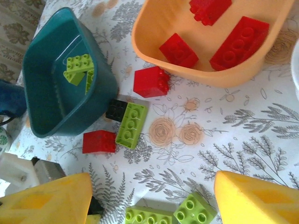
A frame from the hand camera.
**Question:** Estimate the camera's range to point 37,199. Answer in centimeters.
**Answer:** Depth: 7.1 centimeters.

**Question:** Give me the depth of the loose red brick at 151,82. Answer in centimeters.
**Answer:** That's 24.4 centimeters.

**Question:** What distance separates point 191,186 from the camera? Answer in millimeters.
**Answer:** Point 191,186 sits about 216 millimeters away.

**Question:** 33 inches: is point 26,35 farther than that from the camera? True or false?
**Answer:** False.

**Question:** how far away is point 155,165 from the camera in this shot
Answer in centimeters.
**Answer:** 24.5 centimeters or so.

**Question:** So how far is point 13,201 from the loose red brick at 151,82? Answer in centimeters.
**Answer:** It comes to 20.0 centimeters.

